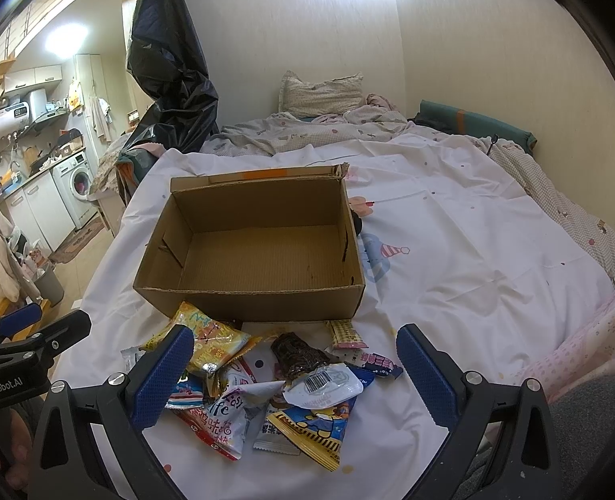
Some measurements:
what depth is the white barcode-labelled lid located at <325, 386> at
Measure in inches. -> About 8.0 in.
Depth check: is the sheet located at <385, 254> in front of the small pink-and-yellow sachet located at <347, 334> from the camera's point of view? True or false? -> False.
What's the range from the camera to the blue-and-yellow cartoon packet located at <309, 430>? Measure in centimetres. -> About 16.3 cm.
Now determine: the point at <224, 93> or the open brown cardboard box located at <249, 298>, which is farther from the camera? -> The point at <224, 93>.
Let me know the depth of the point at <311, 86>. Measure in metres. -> About 1.394 m.
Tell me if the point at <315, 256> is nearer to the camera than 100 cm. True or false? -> True.
